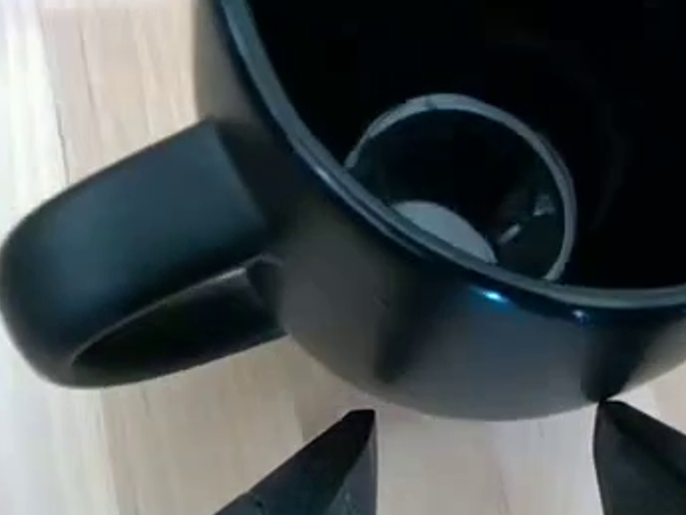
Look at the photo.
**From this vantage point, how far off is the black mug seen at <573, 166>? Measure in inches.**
5.9 inches

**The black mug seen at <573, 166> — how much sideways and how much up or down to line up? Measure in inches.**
right by 1.0 inches, up by 1.6 inches

